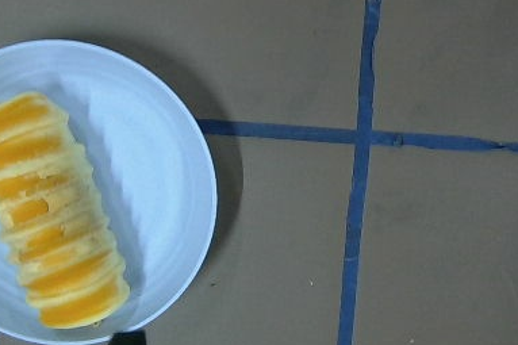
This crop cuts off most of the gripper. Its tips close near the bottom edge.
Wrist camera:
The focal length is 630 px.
Quick one: lateral offset from the jaws to the plate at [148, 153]?
Answer: left by 10.6 cm
Please estimate how far the plate lies ahead of the gripper tips along its pointing axis.
Answer: 25.9 cm
Vertical misalignment, gripper frame, to the plate: how much and which way?
Answer: up by 0.3 cm
